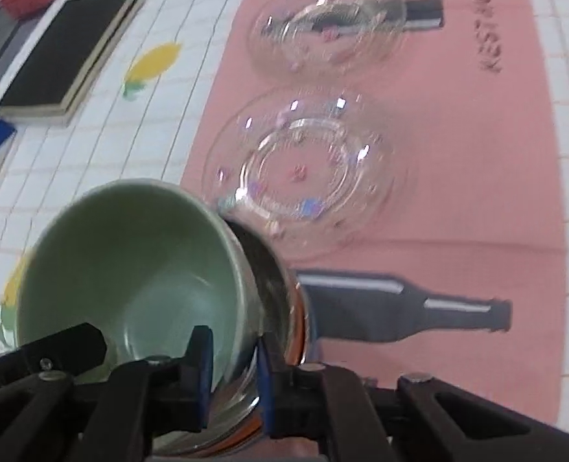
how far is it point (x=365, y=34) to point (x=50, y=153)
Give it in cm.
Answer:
35.7 cm
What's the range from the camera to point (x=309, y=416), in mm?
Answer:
91 mm
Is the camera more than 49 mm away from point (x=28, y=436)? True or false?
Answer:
true
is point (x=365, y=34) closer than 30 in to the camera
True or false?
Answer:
true
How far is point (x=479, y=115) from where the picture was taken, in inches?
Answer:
13.1 in
